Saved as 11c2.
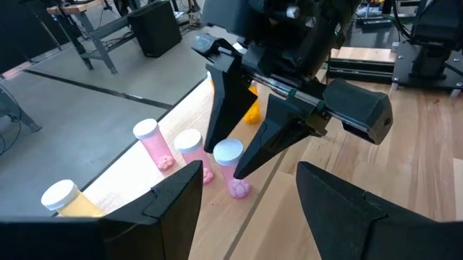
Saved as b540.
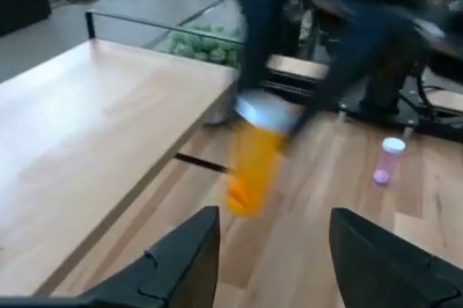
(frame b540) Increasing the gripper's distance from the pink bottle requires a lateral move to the left.
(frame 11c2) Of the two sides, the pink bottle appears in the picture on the left.
